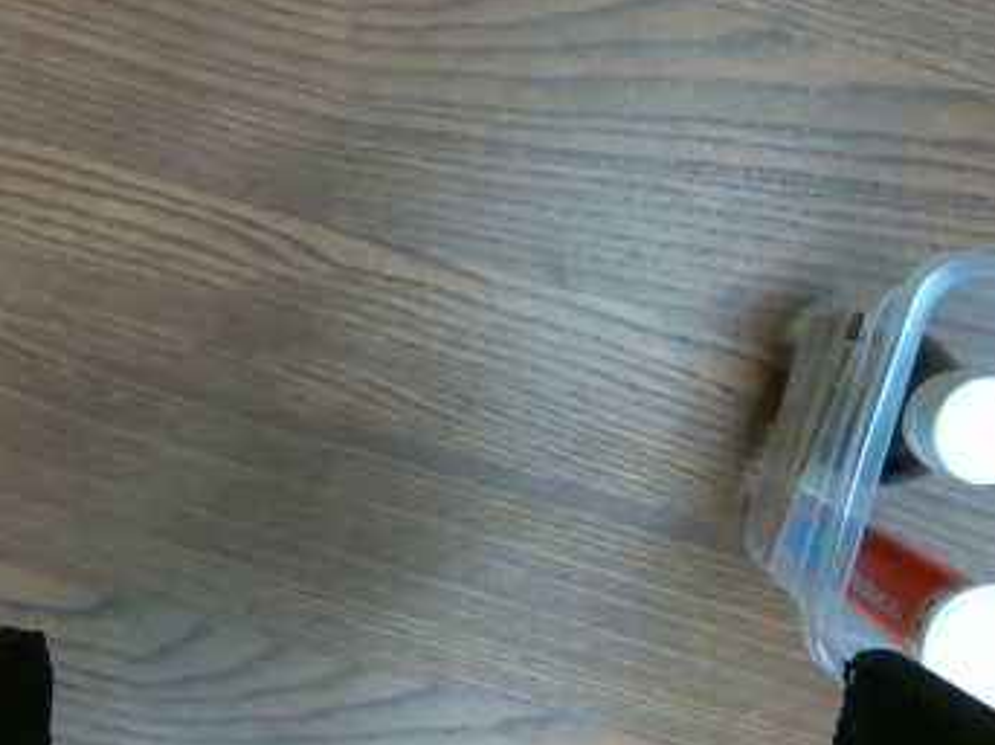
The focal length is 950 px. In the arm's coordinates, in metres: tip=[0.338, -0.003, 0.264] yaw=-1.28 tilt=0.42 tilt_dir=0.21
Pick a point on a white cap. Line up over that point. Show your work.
White cap: pixel (990, 639)
Spot straight below the gripper: (414, 414)
Error right in the picture ≈ 0.142 m
Error up in the picture ≈ -0.041 m
Picture right, in the arm's axes = (cos(yaw), sin(yaw)) = (cos(-1.28), sin(-1.28)) = (0.287, -0.958)
Picture up, in the arm's axes = (-sin(yaw), cos(yaw)) = (0.958, 0.287)
Move = error right × picture right + error up × picture up = 0.142 × (0.287, -0.958) + (-0.041) × (0.958, 0.287) = (0.001, -0.148) m
Target = tip + move = (0.338, -0.003) + (0.001, -0.148) = (0.339, -0.151) m
Length of the move = √(0.001² + (-0.148)²) = 0.148 m
Lined up before moving (within 0.02 m)? 0.148 ≥ 0.02, so no
